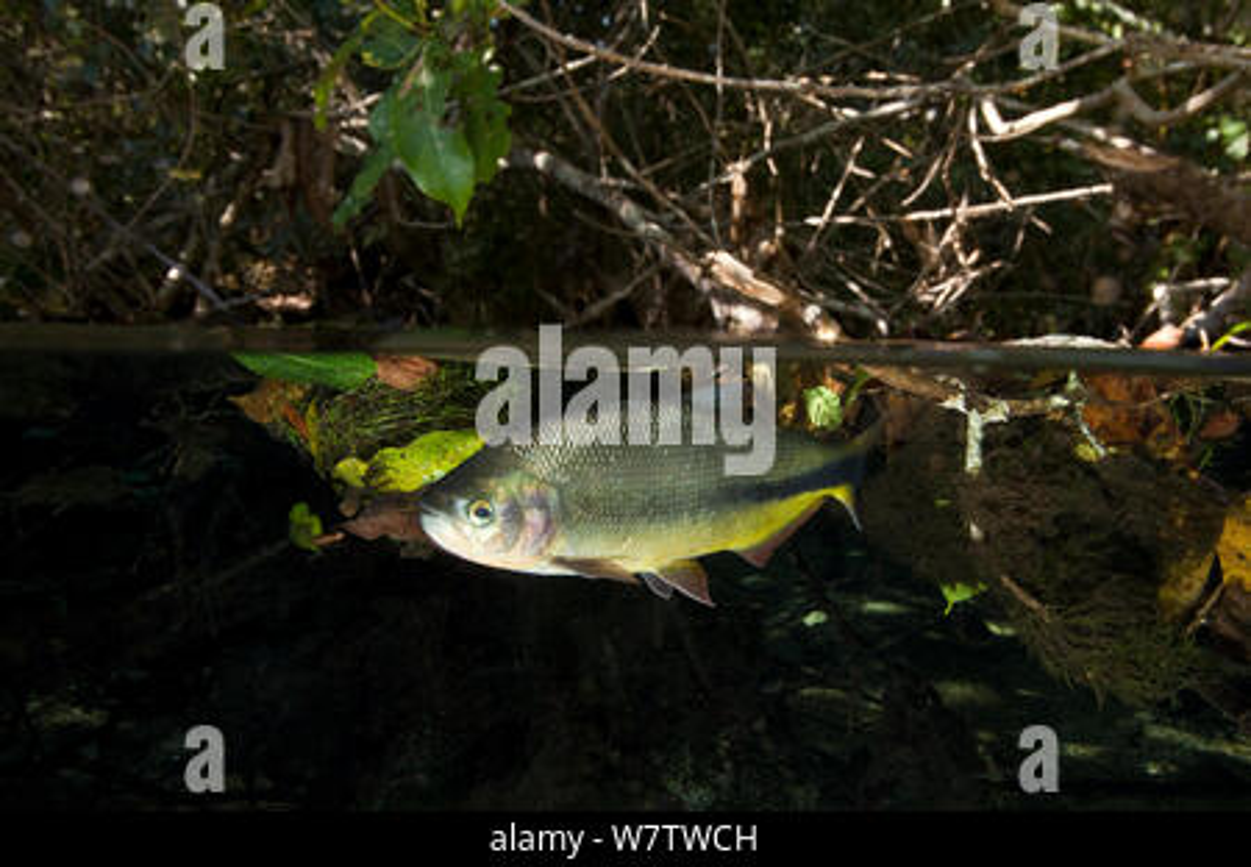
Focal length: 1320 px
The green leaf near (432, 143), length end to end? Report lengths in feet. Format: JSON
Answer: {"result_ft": 0.4}
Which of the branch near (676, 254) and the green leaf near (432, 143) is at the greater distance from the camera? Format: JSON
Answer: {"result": "branch"}
